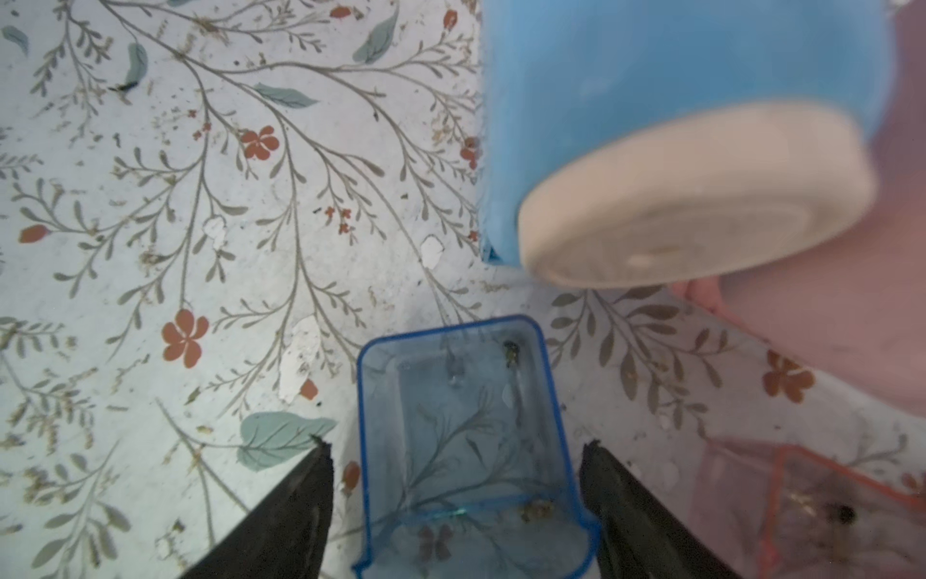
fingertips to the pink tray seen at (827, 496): 0.11 m.
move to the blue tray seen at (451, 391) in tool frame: 0.00 m left, 0.01 m up, 0.02 m forward.
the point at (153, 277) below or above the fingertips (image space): Above.
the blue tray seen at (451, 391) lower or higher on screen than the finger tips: Higher.
